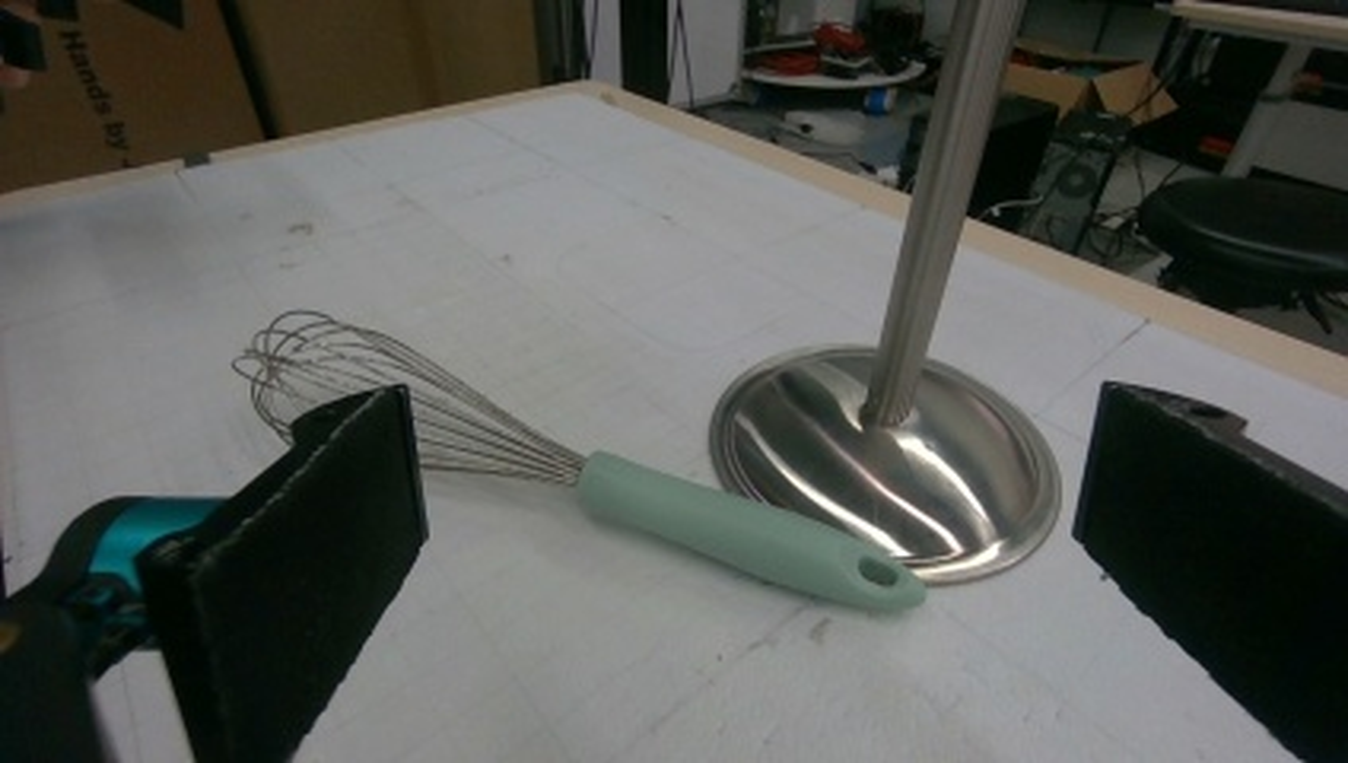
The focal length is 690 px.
Consider the pale green handle at (774, 545). Is the whisk at (316, 357) to its right or its left in the image?

Left.

Should the pale green handle at (774, 545) go down or up in the frame in order to reach the whisk at (316, 357)?

Up.

At a 2 in opening, is the pale green handle at (774, 545) narrow enough for the gripper fingers? (Y/N)

Y.

